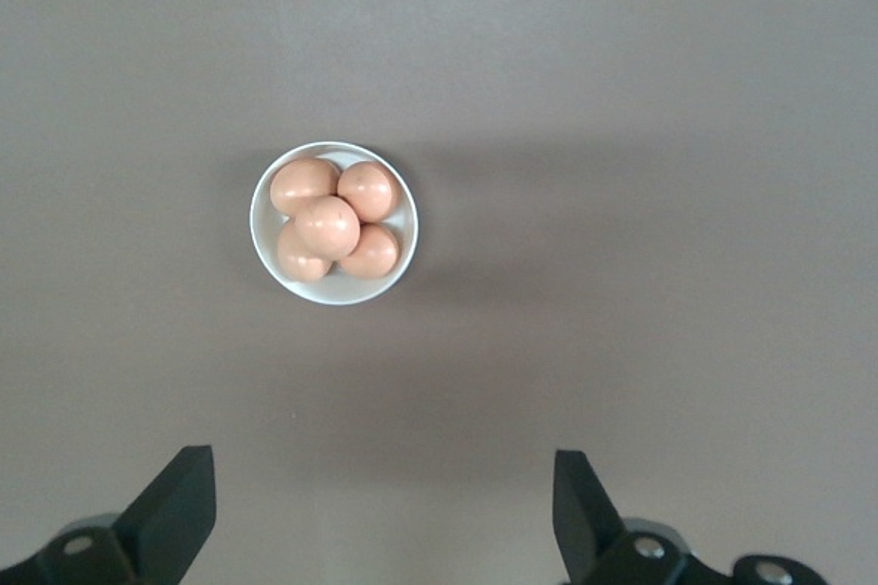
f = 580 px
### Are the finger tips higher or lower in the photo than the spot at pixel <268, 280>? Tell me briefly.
The finger tips are lower in the photo.

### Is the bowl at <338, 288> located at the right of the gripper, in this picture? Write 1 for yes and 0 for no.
0

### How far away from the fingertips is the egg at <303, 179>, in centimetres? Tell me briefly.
Distance is 27.0 cm.

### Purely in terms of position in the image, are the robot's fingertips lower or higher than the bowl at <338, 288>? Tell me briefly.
In the image, the robot's fingertips appear lower than the bowl at <338, 288>.

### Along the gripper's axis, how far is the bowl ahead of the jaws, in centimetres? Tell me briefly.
I'd say 27.4 cm.

